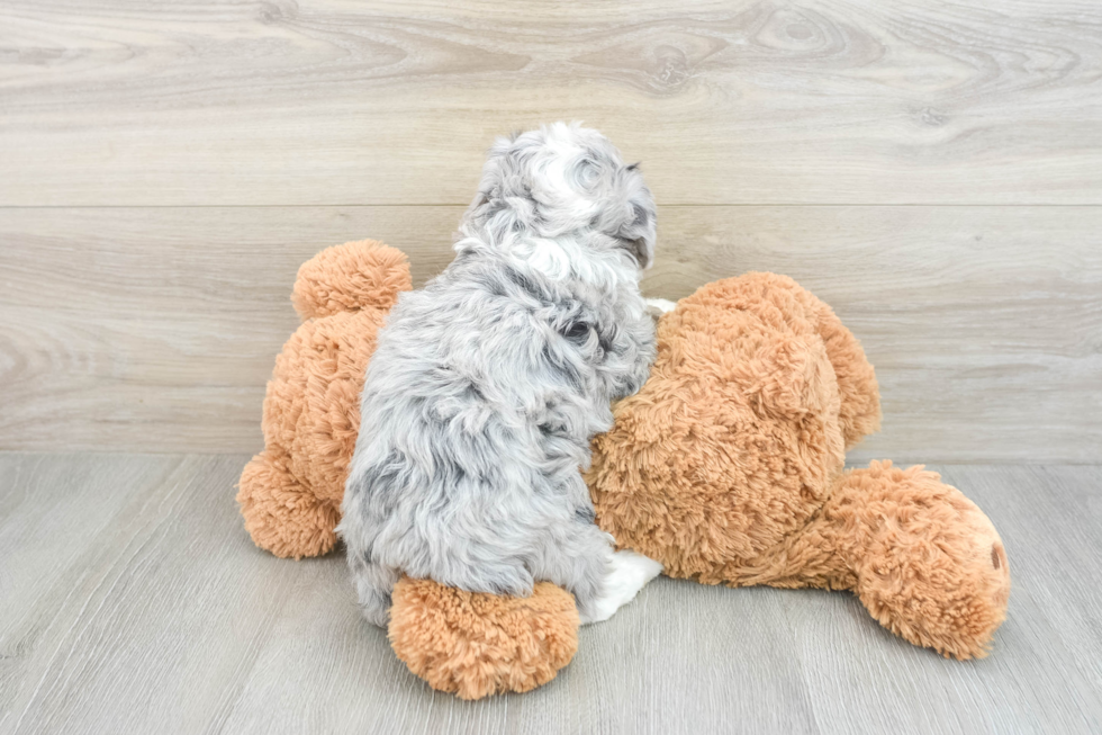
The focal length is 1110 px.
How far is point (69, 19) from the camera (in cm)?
73.5
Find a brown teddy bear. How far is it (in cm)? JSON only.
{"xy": [655, 477], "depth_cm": 62.9}
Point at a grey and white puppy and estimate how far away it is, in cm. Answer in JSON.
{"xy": [507, 386], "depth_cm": 58.1}
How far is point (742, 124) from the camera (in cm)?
72.3
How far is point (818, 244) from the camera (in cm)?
74.9
